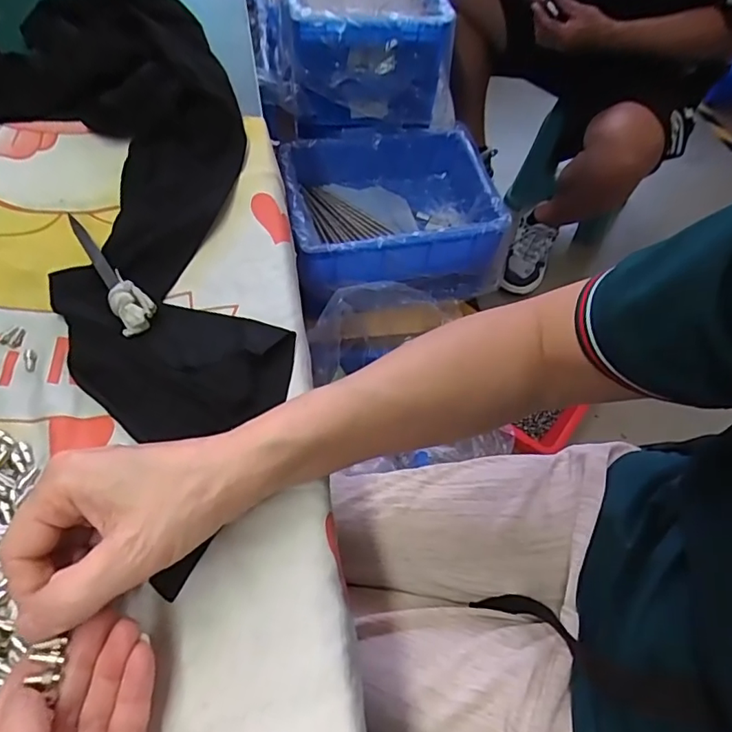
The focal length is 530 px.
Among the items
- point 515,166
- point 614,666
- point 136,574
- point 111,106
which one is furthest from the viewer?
point 515,166

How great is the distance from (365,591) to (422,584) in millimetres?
57

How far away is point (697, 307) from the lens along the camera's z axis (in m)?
0.230

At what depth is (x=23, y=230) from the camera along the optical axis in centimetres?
36.3

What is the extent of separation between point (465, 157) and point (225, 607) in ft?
3.552

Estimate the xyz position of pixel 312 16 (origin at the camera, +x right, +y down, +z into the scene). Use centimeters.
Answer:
(-9.5, -62.0, 94.6)

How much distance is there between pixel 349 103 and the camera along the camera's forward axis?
42.46 inches

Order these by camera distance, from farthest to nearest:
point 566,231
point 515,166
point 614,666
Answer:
point 515,166, point 566,231, point 614,666

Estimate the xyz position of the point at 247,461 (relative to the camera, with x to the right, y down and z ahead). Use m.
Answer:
(-0.052, 0.042, 0.233)

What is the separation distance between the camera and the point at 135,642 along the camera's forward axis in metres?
0.214

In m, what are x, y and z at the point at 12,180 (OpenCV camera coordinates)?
(-0.258, -0.136, 0.389)

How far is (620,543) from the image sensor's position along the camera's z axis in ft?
1.384

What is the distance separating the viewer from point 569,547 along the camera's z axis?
0.440m

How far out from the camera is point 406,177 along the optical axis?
3.888ft

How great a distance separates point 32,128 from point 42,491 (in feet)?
1.116

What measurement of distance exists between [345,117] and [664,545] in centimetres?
101.1

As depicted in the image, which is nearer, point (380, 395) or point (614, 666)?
point (380, 395)

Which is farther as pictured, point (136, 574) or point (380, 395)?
point (380, 395)

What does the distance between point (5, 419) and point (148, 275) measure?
0.116 m

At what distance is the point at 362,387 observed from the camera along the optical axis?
0.905ft

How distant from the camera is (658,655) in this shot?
1.106ft

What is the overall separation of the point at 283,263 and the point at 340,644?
23.8 centimetres

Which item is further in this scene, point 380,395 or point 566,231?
point 566,231
